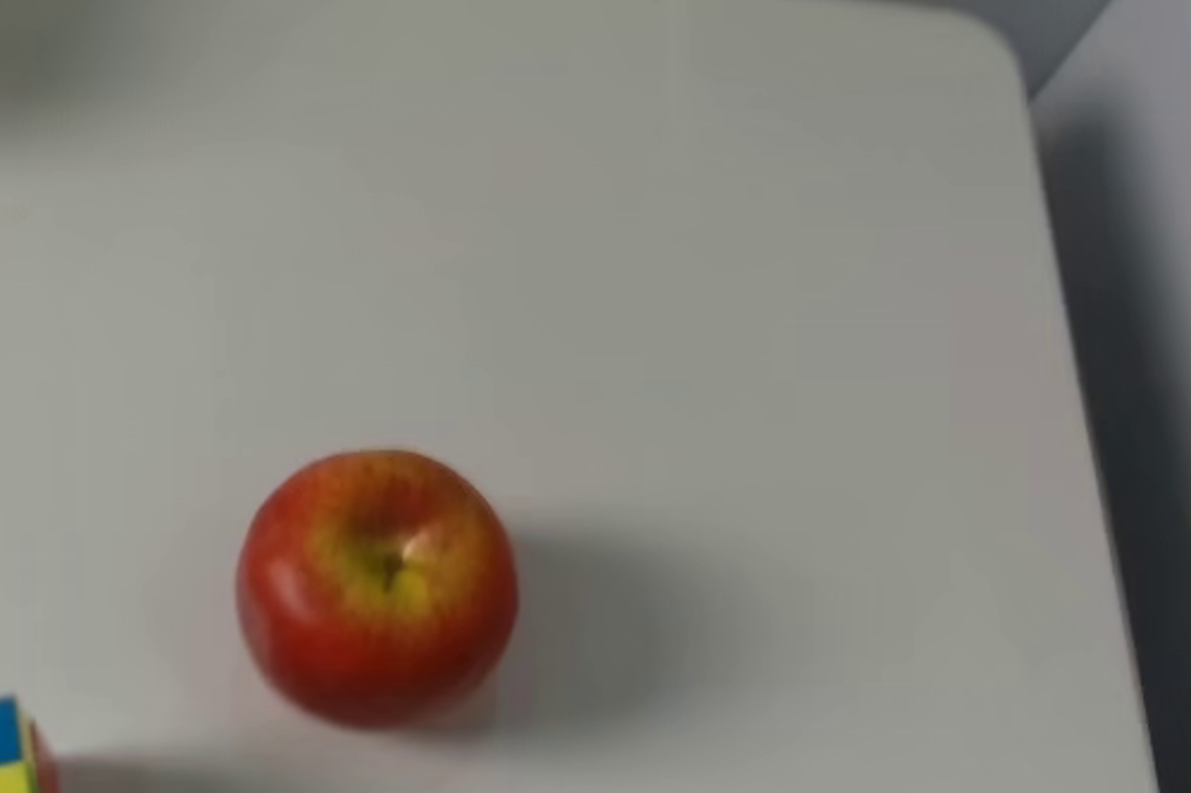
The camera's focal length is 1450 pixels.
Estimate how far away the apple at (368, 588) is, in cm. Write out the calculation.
True span ≈ 7.7 cm
Endpoints: (237, 588), (515, 588)
Span in pixels = 515 − 237 = 278 px
Depth = focal length × true span / span in pixels = 1450 × 7.7 / 278 = 40.2 cm
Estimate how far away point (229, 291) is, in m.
0.50
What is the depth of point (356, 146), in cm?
54.4
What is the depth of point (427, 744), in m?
0.45
